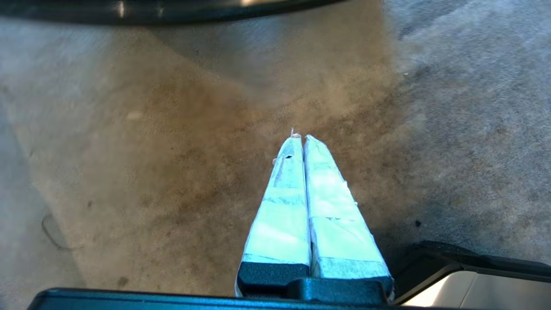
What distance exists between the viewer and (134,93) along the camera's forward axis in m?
0.57

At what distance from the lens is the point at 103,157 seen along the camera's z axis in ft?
1.88

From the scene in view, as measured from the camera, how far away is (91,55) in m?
0.57

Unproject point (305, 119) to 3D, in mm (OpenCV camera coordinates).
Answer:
(61, -81, 578)

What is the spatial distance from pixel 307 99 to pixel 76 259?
58.4 centimetres

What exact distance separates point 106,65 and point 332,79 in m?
0.47

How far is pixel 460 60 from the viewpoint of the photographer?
58.2 centimetres

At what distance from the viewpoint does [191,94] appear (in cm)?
57.4

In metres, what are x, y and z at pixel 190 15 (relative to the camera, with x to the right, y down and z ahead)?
(-0.179, -0.298, 0.573)

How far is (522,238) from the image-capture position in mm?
586

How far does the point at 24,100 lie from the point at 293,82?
55.8 cm

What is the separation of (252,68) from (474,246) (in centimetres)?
60.0

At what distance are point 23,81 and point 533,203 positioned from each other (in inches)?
43.33

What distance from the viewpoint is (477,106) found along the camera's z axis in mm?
583

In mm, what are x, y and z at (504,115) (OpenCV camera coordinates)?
(484, -92, 584)

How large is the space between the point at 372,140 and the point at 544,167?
1.229ft

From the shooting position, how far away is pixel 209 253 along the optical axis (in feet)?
1.89

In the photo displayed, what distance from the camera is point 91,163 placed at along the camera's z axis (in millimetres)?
572
